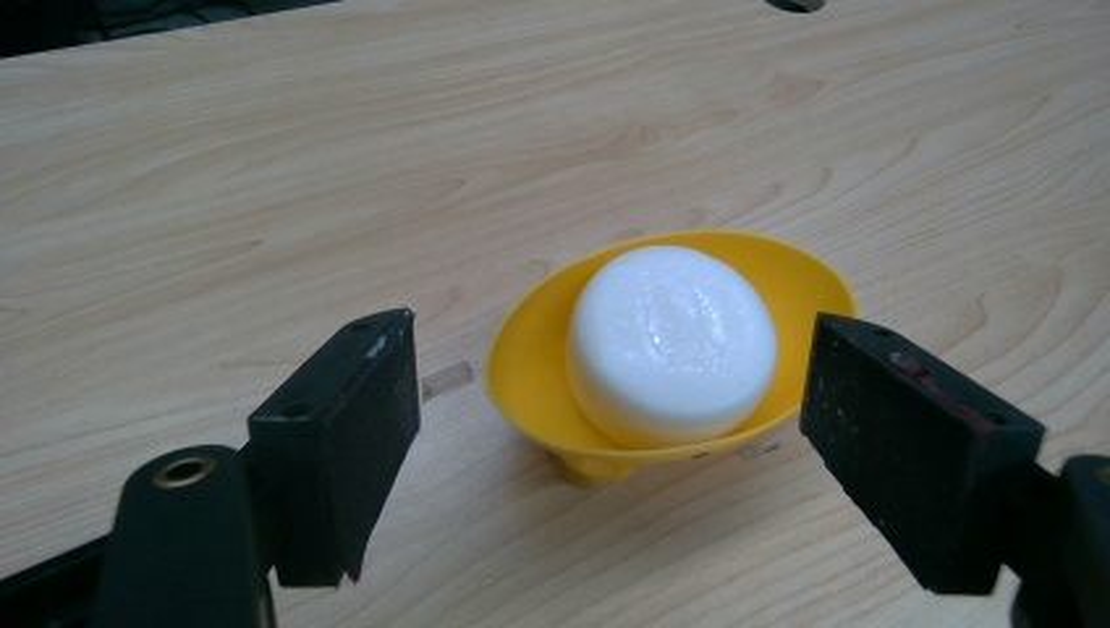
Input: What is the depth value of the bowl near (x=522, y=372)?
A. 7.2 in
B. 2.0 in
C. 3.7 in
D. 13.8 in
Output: A.
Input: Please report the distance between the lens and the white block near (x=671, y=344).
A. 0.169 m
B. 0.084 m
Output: A.
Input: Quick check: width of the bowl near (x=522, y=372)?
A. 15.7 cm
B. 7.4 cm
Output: B.
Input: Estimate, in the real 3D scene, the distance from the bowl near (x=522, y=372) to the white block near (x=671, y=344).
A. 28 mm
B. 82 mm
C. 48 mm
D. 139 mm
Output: C.
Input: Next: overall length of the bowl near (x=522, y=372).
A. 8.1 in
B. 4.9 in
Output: B.
